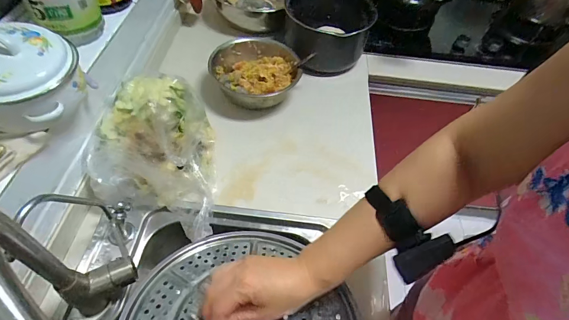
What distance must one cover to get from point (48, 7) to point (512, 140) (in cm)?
70.4

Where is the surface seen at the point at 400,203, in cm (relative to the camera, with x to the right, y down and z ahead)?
(13.2, 4.9, 37.6)

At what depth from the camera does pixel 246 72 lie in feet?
2.632

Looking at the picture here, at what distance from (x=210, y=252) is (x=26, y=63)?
365mm

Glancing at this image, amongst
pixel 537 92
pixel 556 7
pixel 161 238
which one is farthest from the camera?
pixel 556 7

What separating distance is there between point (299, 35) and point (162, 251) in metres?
0.770

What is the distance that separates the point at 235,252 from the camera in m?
0.497

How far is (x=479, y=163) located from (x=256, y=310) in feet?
0.974

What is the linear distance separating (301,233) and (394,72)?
564mm

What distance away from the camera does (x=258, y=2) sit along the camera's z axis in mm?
1064

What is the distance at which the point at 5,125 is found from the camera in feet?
1.494

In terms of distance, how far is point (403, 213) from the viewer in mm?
375

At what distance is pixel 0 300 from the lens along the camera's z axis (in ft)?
0.660

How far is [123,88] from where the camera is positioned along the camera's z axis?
25.83 inches

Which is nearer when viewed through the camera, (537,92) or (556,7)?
(537,92)

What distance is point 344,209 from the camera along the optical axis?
2.073 feet

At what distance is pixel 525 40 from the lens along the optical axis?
41.21 inches

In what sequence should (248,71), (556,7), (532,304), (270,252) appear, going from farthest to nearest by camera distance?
(556,7), (248,71), (270,252), (532,304)

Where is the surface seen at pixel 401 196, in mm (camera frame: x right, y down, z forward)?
(133, 42, 377)

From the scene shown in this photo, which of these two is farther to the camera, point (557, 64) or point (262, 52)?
point (262, 52)

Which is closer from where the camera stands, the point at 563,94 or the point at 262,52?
the point at 563,94

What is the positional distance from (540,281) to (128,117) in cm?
65.5

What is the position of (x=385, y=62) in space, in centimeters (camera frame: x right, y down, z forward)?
(29.2, -28.2, 95.7)
